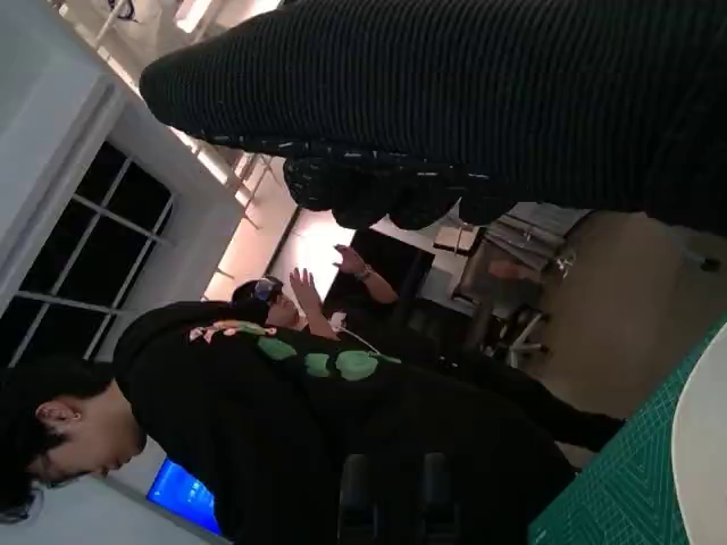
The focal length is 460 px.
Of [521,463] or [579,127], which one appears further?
[521,463]

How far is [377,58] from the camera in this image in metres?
0.075

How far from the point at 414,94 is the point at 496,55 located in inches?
0.54

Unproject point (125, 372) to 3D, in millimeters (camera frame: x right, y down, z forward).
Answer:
(-305, 132, 587)

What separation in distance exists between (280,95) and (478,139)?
0.124ft

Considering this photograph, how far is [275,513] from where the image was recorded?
1.359 feet

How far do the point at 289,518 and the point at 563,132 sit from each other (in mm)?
435

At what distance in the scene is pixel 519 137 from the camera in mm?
69

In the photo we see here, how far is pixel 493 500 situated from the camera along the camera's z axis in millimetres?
436

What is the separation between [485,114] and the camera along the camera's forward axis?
0.231 ft

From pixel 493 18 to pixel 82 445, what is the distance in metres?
0.741

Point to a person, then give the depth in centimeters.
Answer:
(295,432), 44.9 centimeters

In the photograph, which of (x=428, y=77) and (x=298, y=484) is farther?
(x=298, y=484)

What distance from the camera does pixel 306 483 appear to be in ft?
1.390

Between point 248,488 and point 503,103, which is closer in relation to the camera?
point 503,103

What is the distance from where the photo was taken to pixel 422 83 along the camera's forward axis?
73mm

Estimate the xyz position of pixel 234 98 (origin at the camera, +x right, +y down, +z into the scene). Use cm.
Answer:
(-2.5, -3.3, 8.7)

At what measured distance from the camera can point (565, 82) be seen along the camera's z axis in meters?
0.065

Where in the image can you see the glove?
(456, 101)
